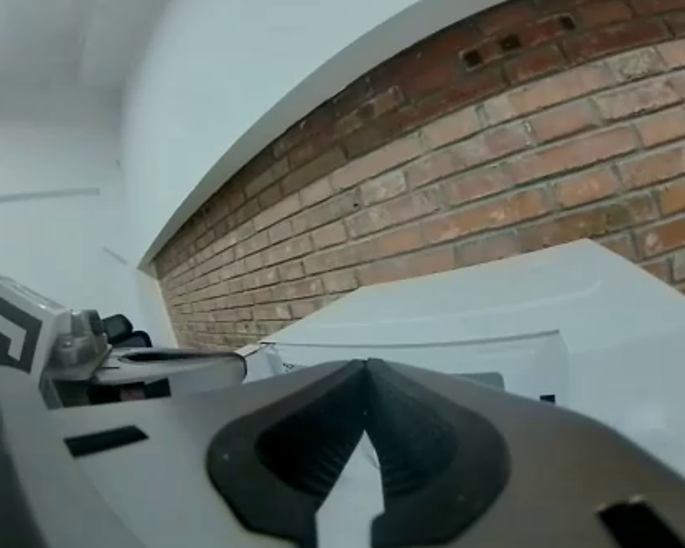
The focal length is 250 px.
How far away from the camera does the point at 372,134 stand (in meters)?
0.48

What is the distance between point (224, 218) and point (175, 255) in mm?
735

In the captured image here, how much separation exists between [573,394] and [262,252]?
0.82 meters

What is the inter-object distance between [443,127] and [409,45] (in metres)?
0.18

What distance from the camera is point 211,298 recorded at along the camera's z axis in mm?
1159

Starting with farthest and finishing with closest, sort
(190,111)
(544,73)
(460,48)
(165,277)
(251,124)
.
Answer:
(165,277), (190,111), (251,124), (460,48), (544,73)

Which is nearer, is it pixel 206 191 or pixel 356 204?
pixel 356 204

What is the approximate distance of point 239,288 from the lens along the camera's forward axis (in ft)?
3.14

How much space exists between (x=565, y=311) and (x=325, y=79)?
1.749 ft

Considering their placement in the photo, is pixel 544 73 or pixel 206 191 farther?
pixel 206 191

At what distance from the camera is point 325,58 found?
351mm

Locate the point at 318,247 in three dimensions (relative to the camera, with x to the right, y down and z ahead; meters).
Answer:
(-0.063, -0.068, 0.650)

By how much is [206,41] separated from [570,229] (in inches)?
45.14

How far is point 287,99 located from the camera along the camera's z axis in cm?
44.2

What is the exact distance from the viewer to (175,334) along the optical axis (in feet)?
5.94

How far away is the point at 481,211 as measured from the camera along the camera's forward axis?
15.44 inches

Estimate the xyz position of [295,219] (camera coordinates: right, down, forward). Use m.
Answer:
(-0.132, -0.149, 0.679)

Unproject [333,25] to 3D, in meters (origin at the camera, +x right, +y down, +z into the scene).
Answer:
(-0.031, -0.446, 0.323)

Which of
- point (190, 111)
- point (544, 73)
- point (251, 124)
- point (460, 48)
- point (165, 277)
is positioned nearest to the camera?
point (544, 73)

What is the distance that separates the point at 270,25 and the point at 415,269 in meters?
0.66

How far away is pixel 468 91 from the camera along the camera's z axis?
1.122 ft

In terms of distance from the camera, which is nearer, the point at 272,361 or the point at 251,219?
the point at 272,361

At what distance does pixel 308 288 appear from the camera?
2.330ft
